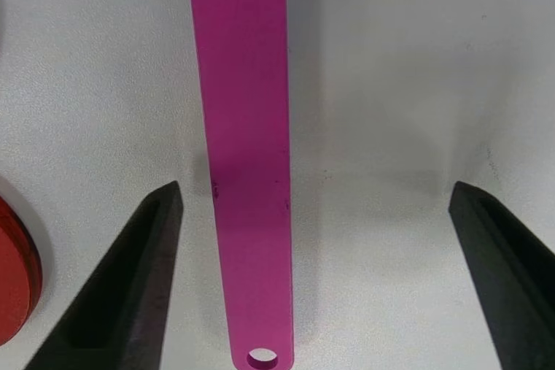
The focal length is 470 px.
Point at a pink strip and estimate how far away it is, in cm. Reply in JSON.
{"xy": [249, 163], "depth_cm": 11.5}
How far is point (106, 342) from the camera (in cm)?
7.7
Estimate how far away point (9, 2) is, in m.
0.108
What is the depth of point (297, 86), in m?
0.115
